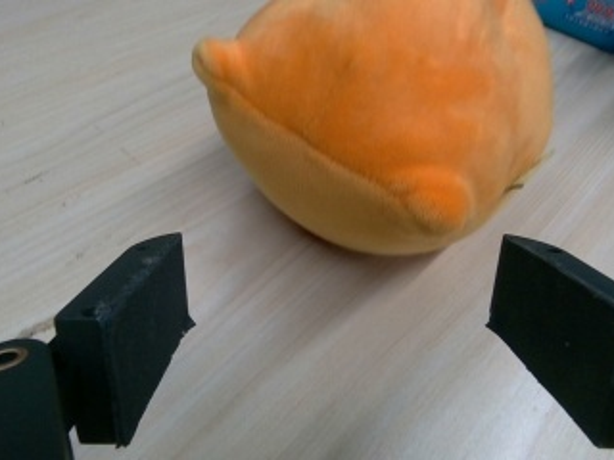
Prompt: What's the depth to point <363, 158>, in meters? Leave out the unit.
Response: 0.126

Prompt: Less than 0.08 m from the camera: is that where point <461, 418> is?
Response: no

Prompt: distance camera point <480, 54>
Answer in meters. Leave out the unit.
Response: 0.129

